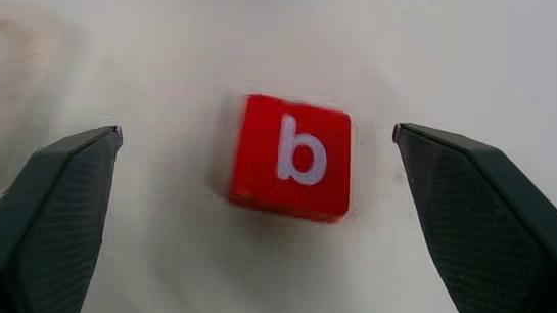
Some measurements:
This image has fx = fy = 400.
How far into the scene is the red block @ 291,169, counting from the camera, in metres? A rough figure will do. Format: JSON
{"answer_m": 0.11}
Determine whether the red block @ 291,169 is narrower than 0.014 metres. Format: JSON
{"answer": false}
